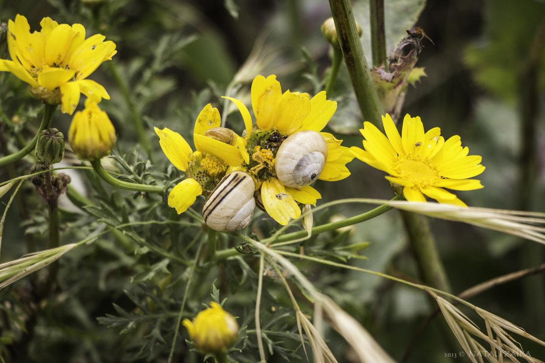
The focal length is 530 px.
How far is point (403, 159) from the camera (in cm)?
14.9
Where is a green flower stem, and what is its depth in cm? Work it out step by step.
Position in the image: (315, 229)
Opposite edges: (215, 256), (401, 198)
Apparent size = sqrt((401 - 215)**2 + (256 - 198)**2) = 195 px
Physical size ~ 5.4 cm
Depth = focal length * physical size / apparent size = 530 * 5.4 / 195 = 14.7 cm
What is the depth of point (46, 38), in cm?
14.5
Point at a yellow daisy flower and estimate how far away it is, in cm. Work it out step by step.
Position in the image: (277, 134)
Opposite edges: (275, 76), (300, 214)
Apparent size = sqrt((300 - 275)**2 + (214 - 76)**2) = 140 px
Physical size ~ 4.0 cm
Depth = focal length * physical size / apparent size = 530 * 4.0 / 140 = 15.1 cm
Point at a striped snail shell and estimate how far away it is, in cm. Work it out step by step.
Position in the image: (230, 203)
Opposite edges: (215, 229), (247, 174)
Apparent size = sqrt((247 - 215)**2 + (229 - 174)**2) = 64 px
Physical size ~ 1.7 cm
Depth = focal length * physical size / apparent size = 530 * 1.7 / 64 = 14.1 cm
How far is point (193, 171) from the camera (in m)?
0.148
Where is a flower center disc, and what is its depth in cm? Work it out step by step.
Position in the image: (417, 171)
Opposite edges: (395, 163), (438, 179)
Apparent size = sqrt((438 - 395)**2 + (179 - 163)**2) = 46 px
Physical size ~ 1.3 cm
Depth = focal length * physical size / apparent size = 530 * 1.3 / 46 = 15.0 cm
